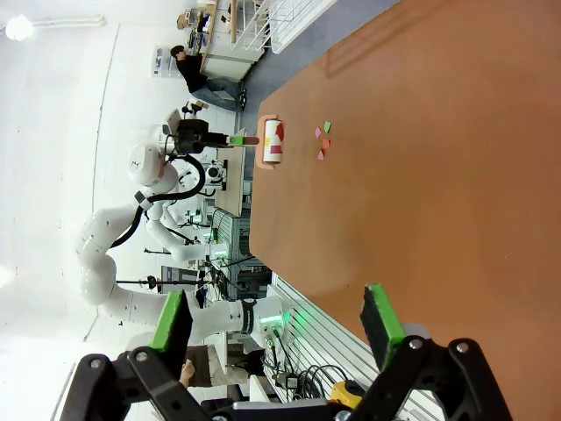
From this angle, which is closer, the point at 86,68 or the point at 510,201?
the point at 510,201

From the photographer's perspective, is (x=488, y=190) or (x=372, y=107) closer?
(x=488, y=190)

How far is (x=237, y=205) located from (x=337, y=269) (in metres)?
1.49

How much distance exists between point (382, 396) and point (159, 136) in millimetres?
820

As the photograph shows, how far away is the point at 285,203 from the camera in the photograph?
954mm

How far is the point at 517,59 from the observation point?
0.26m

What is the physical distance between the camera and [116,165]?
355.9 centimetres

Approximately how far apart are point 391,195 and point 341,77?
12.87 inches

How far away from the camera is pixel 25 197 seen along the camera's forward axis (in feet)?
10.26

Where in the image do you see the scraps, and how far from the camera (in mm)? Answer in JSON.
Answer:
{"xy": [323, 141], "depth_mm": 731}

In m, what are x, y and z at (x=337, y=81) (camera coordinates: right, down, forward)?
(0.129, -0.313, 0.680)

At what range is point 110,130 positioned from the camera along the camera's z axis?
11.344 ft

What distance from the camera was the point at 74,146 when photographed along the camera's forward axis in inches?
130.32

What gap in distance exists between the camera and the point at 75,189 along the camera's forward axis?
11.120 ft

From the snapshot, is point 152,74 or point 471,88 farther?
point 152,74

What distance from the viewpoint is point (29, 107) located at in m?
2.98

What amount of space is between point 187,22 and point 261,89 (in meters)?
1.26

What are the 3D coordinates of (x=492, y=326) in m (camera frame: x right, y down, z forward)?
(0.242, 0.126, 0.292)
